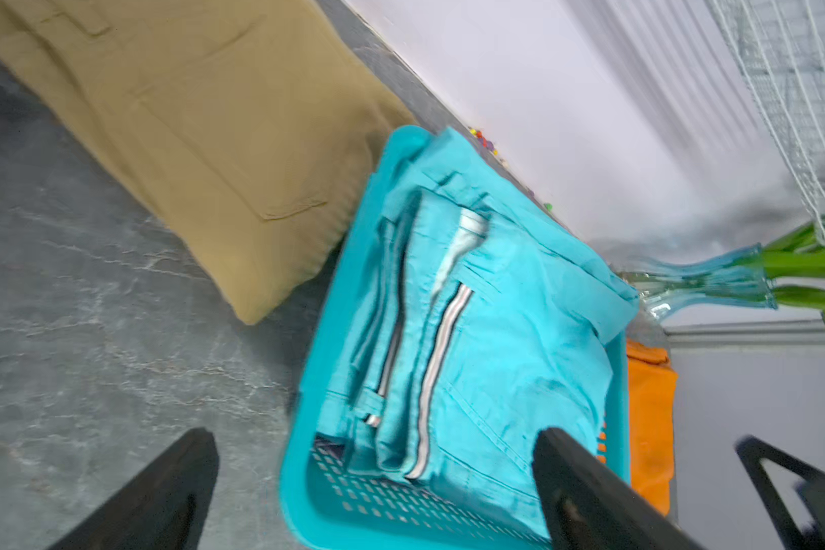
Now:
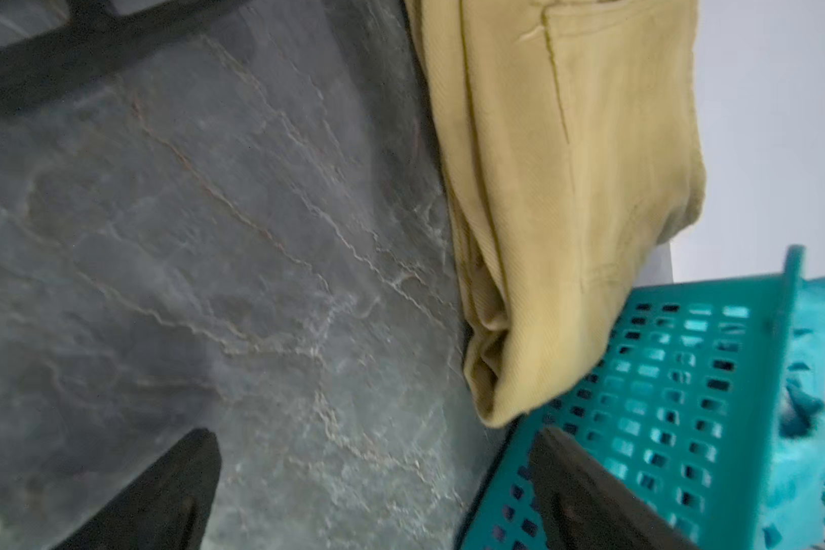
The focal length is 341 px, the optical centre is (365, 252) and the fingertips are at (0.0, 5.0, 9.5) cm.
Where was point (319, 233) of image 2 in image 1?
[69, 258]
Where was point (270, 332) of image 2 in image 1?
[55, 318]
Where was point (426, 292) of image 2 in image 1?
[180, 264]
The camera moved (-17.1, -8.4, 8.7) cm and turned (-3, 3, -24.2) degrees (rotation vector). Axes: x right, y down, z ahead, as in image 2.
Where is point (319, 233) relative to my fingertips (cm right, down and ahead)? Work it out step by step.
Same point in image 1: (69, 258)
Lens distortion: small
Without the rotation = (69, 258) rotated by (3, -3, 24.2) degrees = (63, 108)
Parallax in x = 63 - 319 = -256 px
Pixels from centre = 63 - 365 = -302 px
Depth = (focal length × move right - pixels from centre × move ahead) / parallax = (341 × (-17.1) - (-302) × 8.7) / (-256) = (-5831.1 - (-2627.4)) / (-256) = -3203.7 / (-256) = 12.5 cm
Right of the camera = (x - centre x) × depth / focal length = (319 - 365) × 12.5 / 341 = -1.7 cm
Down from the camera = (y - centre y) × depth / focal length = (233 - 252) × 12.5 / 341 = -0.7 cm
From the fingertips = (right, down, depth) - fingertips = (-1.7, -0.7, 12.5) - (0.0, 5.0, 9.5) = (-1.7, -5.7, 3.0) cm
Between the fingers? no
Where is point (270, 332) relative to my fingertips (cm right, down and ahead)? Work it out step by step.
Same point in image 1: (55, 318)
Lens distortion: small
Without the rotation = (55, 318) rotated by (3, -3, 24.2) degrees = (25, 160)
Parallax in x = 25 - 270 = -245 px
Pixels from centre = 25 - 365 = -340 px
Depth = (focal length × move right - pixels from centre × move ahead) / parallax = (341 × (-17.1) - (-340) × 8.7) / (-245) = (-5831.1 - (-2958)) / (-245) = -2873.1 / (-245) = 11.7 cm
Right of the camera ≈ -3.3 cm
Down from the camera ≈ 2.6 cm
From the fingertips = (right, down, depth) - fingertips = (-3.3, 2.6, 11.7) - (0.0, 5.0, 9.5) = (-3.3, -2.4, 2.2) cm
Between the fingers? no
